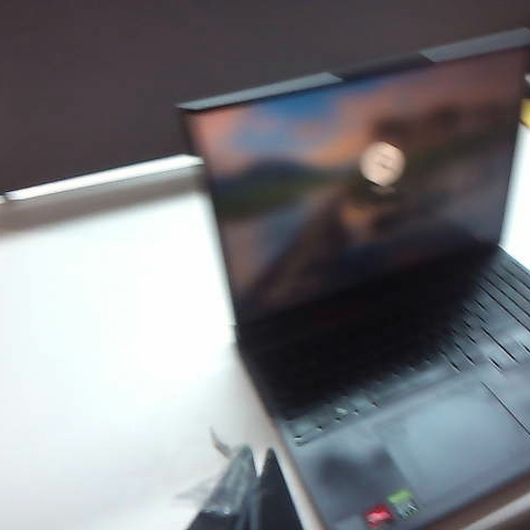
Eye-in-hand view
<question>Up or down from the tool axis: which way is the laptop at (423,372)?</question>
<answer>down</answer>
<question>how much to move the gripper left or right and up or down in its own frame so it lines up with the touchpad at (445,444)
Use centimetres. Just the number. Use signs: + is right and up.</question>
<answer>[12.8, -26.3]</answer>
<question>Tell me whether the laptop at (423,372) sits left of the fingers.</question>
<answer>no</answer>
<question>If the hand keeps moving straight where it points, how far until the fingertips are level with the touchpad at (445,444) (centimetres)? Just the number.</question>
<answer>24.0</answer>
